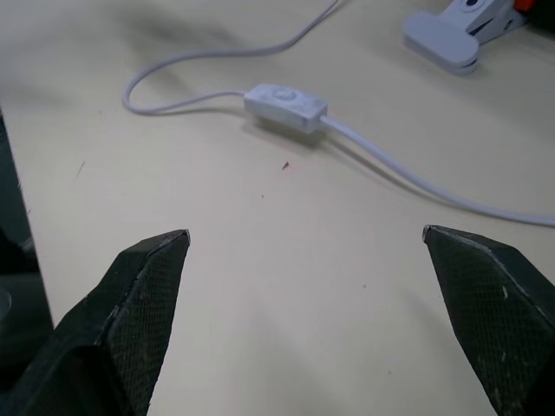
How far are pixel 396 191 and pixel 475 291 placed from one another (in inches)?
5.88

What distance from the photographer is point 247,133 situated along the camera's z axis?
0.266m

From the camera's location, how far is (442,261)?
0.093m

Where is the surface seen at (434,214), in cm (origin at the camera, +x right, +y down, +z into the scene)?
(9.7, 0.4, 20.5)

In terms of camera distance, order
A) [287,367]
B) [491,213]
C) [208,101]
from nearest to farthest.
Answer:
[287,367]
[491,213]
[208,101]

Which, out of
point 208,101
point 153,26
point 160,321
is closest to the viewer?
point 160,321

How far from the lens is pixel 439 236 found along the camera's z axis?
9.4 cm

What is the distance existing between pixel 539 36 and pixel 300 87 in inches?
8.54

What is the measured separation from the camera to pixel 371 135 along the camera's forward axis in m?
0.250

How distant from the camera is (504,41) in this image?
0.992 feet

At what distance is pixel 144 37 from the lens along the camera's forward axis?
0.369 m

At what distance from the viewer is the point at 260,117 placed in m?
0.275

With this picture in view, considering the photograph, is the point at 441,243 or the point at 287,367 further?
the point at 287,367

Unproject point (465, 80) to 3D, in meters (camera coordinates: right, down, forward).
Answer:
(0.158, -0.106, 0.278)

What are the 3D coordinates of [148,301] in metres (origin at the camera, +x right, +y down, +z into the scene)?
(-0.026, 0.019, 0.071)

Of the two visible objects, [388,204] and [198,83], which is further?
[198,83]

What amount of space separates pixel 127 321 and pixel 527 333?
0.238 feet

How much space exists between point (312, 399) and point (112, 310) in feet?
0.325

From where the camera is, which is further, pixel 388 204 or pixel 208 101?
pixel 208 101

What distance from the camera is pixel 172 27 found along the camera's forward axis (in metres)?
0.375

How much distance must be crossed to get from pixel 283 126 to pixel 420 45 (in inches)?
5.65

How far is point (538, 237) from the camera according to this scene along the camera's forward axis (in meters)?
0.190

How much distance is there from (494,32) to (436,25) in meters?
0.056
